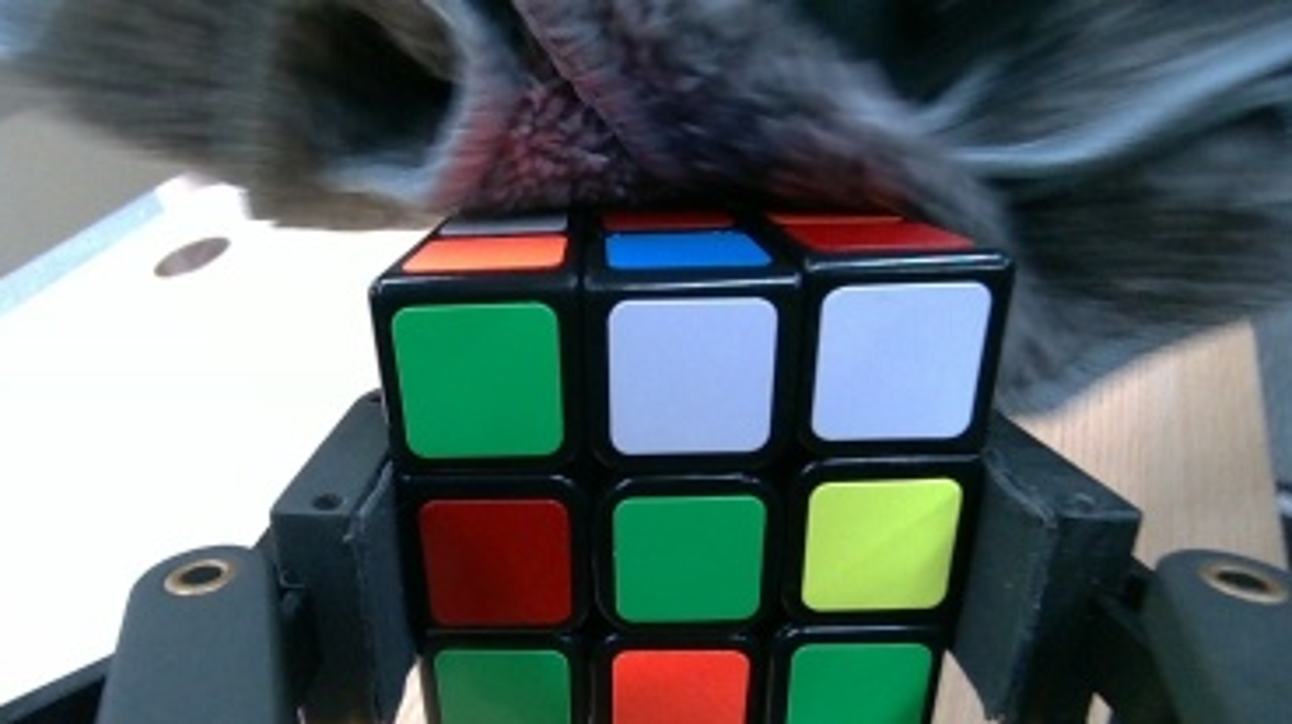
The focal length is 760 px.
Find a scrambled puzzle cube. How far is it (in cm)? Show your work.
Pixel: (684, 501)
Endpoints: (400, 482), (978, 482)
Apparent size = 978 − 400 = 578 px
Actual size ≈ 6.1 cm
Distance from the camera = focal length × actual size / apparent size = 760 × 6.1 / 578 = 8.0 cm
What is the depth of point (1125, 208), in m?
0.11
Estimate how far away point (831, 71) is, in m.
0.10
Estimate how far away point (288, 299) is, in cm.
39.4
